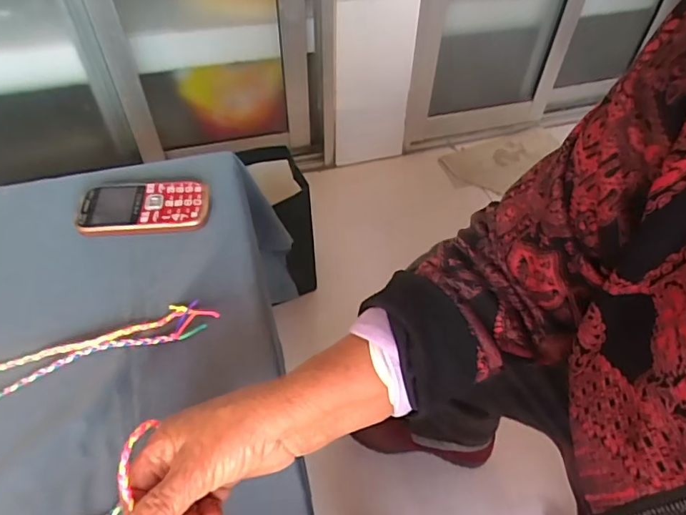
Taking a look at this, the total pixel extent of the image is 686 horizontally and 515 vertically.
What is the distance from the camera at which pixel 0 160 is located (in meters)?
1.038

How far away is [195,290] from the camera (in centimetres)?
47.6

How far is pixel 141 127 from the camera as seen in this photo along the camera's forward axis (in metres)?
1.101

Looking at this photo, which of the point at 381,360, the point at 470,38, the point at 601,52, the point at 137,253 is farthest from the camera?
the point at 601,52

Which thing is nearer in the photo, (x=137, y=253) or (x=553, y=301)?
(x=553, y=301)

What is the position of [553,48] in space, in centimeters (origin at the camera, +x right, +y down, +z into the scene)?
(54.9, -54.3, 129.1)

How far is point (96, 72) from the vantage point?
1.007 m

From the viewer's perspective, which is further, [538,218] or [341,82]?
[341,82]

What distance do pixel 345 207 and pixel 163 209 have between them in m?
0.889

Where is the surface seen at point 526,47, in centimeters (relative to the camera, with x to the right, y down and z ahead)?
(46.8, -53.5, 126.5)

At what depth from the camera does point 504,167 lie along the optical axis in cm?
123.7

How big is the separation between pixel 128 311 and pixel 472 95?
1096 millimetres

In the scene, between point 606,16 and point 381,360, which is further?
point 606,16

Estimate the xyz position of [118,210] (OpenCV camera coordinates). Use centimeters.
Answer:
(-23.4, -4.9, 53.0)

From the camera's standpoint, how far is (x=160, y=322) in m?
0.450

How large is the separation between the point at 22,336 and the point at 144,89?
2.552 ft

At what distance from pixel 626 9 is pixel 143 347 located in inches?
56.22

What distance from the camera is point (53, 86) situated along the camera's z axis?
3.329 ft

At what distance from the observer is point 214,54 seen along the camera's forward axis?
3.651ft

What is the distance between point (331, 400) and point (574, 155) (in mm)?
211

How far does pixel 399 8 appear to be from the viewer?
3.752 feet

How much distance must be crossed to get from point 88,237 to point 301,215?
407 mm

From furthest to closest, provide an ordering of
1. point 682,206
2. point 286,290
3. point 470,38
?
point 470,38
point 286,290
point 682,206
